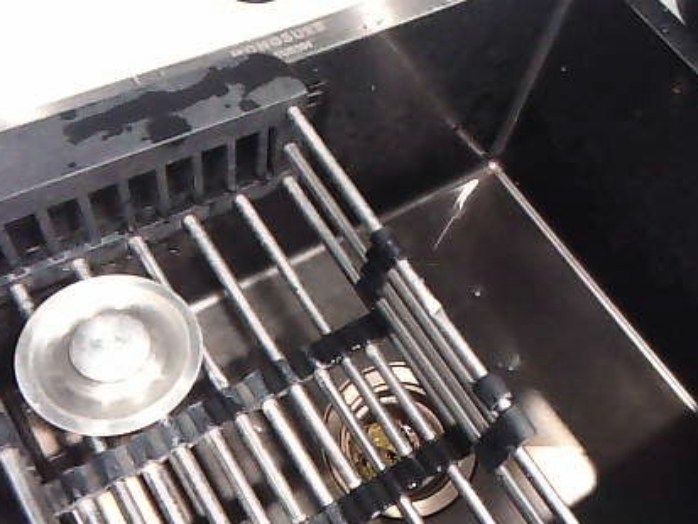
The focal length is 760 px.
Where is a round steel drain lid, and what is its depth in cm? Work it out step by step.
Pixel: (112, 347)
Endpoints: (109, 276), (109, 435)
Apparent size = 435 − 276 = 159 px
True size ≈ 8.4 cm
Distance = focal length × true size ÷ apparent size = 760 × 8.4 ÷ 159 = 40.2 cm
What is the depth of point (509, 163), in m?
0.666
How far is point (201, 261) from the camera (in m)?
0.508
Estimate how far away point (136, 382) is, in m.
0.378
